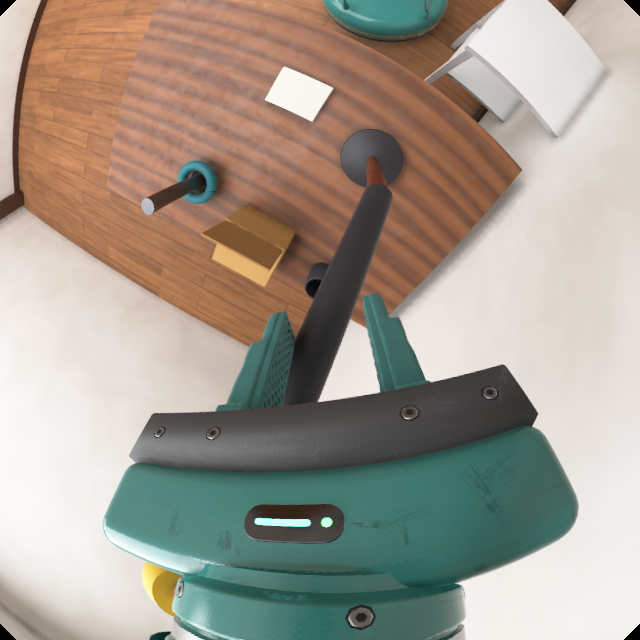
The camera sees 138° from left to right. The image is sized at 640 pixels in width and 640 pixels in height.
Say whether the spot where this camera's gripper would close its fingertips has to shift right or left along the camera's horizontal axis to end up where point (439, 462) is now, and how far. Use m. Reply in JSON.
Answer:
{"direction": "right", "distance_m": 0.019}

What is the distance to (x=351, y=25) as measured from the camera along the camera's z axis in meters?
0.603

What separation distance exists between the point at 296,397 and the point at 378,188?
183mm

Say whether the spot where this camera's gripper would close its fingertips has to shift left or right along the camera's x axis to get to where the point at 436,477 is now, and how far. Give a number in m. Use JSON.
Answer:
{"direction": "right", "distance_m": 0.017}

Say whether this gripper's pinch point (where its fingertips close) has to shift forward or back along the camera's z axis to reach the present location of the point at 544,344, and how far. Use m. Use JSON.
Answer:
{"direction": "forward", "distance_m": 0.154}

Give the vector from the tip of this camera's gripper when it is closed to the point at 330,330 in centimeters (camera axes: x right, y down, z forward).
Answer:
(0.2, 0.7, 0.4)

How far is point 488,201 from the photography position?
1.620ft

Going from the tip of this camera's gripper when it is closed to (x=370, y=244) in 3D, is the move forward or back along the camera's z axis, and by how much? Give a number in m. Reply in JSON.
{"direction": "forward", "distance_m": 0.035}

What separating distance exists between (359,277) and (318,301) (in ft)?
0.111

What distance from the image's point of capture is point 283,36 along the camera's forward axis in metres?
0.323

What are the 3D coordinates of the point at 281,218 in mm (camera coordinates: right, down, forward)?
(-95, -251, 621)

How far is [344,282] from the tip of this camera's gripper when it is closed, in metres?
0.031

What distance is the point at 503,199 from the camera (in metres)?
0.531

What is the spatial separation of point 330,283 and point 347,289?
12 mm

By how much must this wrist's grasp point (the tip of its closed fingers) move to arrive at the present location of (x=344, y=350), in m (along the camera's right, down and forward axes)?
(0.096, 0.126, 0.933)

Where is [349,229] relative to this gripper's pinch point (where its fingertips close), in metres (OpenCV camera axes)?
(0.018, -0.068, 0.040)

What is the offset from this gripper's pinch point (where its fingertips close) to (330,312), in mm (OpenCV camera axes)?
(2, -4, 8)

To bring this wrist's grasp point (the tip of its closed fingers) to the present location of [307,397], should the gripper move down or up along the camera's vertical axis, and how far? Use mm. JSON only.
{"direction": "down", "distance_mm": 44}

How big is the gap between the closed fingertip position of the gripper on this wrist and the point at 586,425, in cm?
35.0

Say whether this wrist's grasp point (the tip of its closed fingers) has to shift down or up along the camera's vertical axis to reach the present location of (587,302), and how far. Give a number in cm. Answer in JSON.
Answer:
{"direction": "up", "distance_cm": 2.5}
